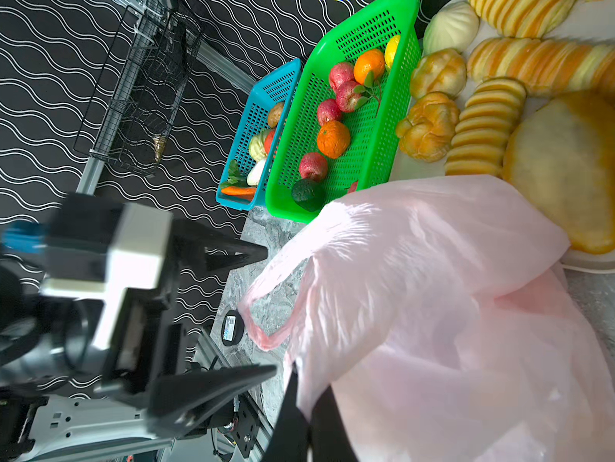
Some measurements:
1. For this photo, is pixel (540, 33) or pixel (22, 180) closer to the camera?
Should be pixel (540, 33).
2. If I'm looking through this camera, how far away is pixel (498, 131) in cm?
Its depth is about 29.0 cm.
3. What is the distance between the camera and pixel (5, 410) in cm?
About 32.8 cm.
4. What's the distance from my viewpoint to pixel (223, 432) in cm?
I'd estimate 57.6 cm.
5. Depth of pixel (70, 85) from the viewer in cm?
It's about 58.1 cm away.
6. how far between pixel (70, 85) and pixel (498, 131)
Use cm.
About 83.7 cm.
